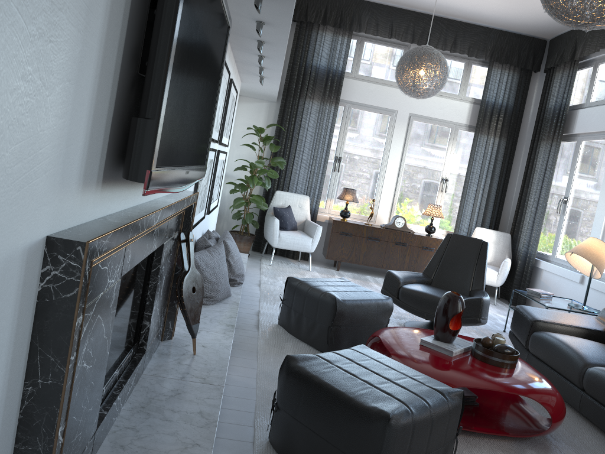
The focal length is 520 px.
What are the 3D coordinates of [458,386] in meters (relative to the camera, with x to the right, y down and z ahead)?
(0.74, 0.86, 2.49)

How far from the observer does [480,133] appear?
665 cm

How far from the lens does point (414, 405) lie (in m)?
1.90

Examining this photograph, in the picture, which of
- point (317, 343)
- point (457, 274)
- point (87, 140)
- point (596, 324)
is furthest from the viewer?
point (457, 274)

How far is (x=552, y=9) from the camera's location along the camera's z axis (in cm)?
245

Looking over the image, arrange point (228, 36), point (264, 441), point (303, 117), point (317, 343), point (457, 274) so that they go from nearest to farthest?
point (264, 441)
point (228, 36)
point (317, 343)
point (457, 274)
point (303, 117)

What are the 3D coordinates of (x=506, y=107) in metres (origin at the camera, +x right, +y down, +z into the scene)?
(2.60, -1.25, 6.66)

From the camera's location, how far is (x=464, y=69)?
263 inches

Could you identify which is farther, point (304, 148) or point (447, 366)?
point (304, 148)

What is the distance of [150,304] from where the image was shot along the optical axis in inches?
86.4

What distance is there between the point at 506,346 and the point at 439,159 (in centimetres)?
430

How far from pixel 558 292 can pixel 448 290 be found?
1866 mm

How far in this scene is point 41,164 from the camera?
3.01ft

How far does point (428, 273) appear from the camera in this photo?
4.62 meters

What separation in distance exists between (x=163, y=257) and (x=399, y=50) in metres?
5.25

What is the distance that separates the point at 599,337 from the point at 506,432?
1.54 meters

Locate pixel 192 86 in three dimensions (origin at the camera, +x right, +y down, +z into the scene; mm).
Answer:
(-347, -378, 1659)

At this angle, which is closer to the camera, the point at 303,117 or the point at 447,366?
the point at 447,366

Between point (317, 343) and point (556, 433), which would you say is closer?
point (556, 433)

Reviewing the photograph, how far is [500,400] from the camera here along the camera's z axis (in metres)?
3.05

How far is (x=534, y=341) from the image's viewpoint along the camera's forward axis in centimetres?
358

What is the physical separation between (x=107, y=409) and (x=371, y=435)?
0.88 m

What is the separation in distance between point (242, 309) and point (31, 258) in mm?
3119
